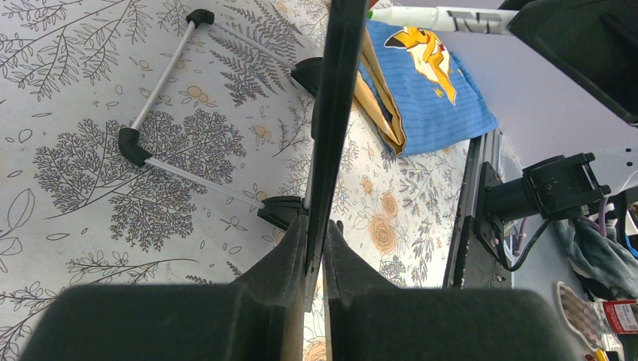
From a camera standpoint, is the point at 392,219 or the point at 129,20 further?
the point at 392,219

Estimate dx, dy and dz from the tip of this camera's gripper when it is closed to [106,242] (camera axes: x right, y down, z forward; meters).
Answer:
(-0.115, 0.013, 0.026)

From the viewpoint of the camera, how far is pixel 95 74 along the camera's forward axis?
20.4cm

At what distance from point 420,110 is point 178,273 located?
411mm

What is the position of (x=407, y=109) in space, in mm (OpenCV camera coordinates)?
(115, -99, 429)

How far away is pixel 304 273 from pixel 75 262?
138mm

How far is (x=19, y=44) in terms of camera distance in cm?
18.2

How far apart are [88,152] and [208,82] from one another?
0.107 m

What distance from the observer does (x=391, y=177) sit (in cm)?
38.8

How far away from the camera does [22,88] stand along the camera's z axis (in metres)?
0.176

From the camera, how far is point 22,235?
155 millimetres

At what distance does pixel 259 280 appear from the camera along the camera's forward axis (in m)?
0.079

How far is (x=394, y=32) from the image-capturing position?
492mm

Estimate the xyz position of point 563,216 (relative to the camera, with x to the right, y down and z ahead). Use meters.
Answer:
(0.344, 0.046, 0.452)

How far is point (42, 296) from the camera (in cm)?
15.1

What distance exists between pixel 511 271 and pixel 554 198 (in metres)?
0.132

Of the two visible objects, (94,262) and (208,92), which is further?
(208,92)

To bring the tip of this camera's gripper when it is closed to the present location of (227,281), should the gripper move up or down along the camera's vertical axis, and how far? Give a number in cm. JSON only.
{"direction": "down", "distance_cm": 4.6}

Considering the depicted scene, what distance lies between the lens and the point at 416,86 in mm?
511

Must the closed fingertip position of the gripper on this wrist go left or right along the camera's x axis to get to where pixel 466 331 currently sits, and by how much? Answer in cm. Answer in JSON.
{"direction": "right", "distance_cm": 1.6}

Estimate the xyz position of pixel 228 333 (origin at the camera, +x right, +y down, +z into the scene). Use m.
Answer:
(-0.009, 0.014, 0.031)

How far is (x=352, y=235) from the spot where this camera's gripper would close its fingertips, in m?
0.163

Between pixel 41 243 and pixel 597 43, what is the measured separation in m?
0.277

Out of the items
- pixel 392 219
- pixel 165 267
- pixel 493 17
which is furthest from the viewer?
pixel 392 219

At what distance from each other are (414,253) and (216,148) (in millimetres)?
243

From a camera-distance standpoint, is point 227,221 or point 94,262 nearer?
point 94,262

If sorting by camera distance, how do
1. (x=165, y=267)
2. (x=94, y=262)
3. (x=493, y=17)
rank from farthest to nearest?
1. (x=165, y=267)
2. (x=94, y=262)
3. (x=493, y=17)
